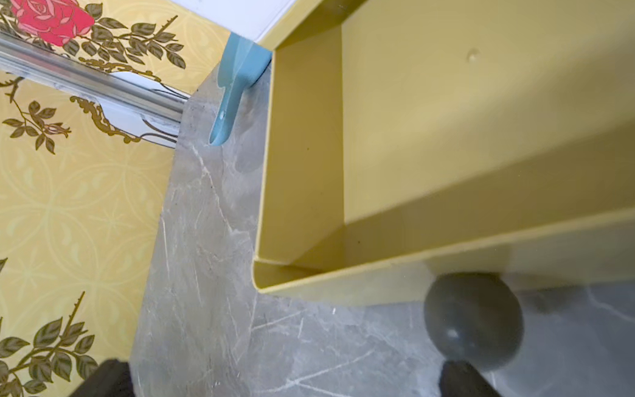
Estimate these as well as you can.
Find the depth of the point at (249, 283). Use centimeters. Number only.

33.9

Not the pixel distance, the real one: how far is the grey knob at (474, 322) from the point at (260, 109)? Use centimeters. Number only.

32.1

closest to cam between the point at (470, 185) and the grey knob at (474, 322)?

grey knob at (474, 322)

